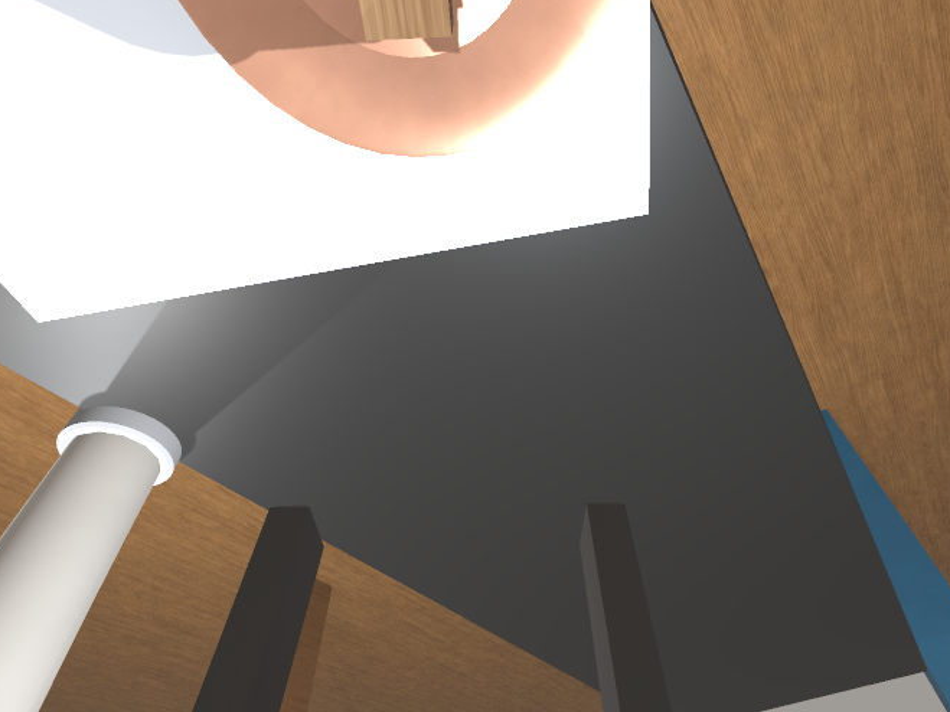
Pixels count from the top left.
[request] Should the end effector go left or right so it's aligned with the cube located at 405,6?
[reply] left
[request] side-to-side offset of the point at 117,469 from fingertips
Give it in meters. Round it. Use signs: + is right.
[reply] -0.30
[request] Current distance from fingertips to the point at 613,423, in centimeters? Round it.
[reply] 39
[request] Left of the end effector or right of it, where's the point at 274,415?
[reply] left
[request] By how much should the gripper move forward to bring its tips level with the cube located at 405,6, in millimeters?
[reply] 218
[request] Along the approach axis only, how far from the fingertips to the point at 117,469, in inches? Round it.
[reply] 8
